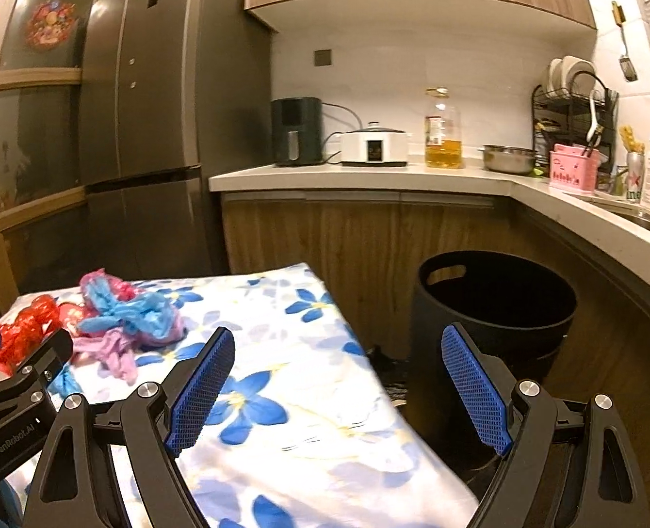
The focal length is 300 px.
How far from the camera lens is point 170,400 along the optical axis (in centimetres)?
7.0

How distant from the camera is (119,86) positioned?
2.475ft

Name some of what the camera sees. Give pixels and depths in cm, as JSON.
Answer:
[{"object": "curved kitchen counter", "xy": [584, 214], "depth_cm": 34.4}, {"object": "air fryer", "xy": [297, 130], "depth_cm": 111.5}, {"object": "oil bottle", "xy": [442, 130], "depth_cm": 100.2}, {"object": "white cooker", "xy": [374, 145], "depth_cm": 100.0}, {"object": "black bin", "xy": [492, 302], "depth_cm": 43.1}, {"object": "tall dark refrigerator", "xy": [148, 113], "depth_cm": 77.2}]

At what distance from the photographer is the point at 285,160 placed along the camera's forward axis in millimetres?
1136

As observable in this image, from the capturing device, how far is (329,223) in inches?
36.11

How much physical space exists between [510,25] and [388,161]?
0.96m

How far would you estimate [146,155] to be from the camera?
32.76 inches

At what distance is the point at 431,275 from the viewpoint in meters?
0.44

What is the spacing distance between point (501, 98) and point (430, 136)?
49.7 cm

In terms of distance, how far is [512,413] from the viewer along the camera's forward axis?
2.42 inches

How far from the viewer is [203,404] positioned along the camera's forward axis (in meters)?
0.08

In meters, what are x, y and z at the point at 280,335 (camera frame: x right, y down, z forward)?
(-0.059, 0.095, 0.381)

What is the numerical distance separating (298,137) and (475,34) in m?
1.02

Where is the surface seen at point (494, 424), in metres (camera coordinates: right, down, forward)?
(0.047, 0.046, 0.064)

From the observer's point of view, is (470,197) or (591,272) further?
(470,197)

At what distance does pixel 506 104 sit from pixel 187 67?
134.8 cm

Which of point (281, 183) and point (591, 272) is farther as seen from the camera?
point (281, 183)

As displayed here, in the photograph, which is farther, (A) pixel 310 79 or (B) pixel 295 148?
(A) pixel 310 79
